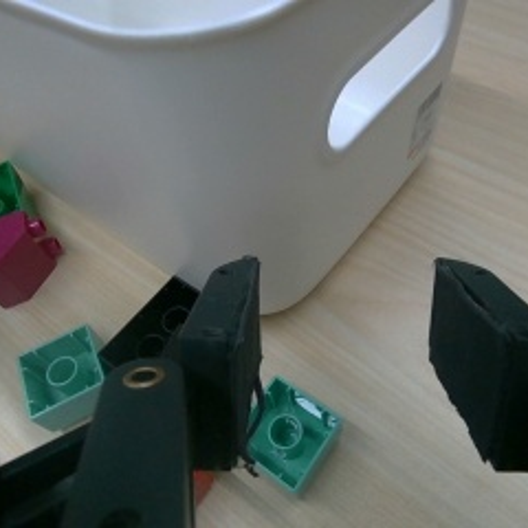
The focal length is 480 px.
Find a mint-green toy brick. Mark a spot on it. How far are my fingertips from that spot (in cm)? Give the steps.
Where the fingertips would meet: pixel (342, 291), depth ~ 11.2 cm
Mint-green toy brick: pixel (293, 434), depth ~ 18.8 cm
Ahead = object depth - fingertip depth = 18.8 - 11.2 = 7.6 cm
Right of the fingertips ~ -1.3 cm
Down from the fingertips ~ 6.1 cm
Distance = sqrt(ahead**2 + right**2 + down**2) = sqrt(7.6**2 + (-1.3)**2 + 6.1**2) = 9.8 cm
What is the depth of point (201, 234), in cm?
16.6
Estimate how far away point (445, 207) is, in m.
0.261
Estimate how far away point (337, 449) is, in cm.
19.3
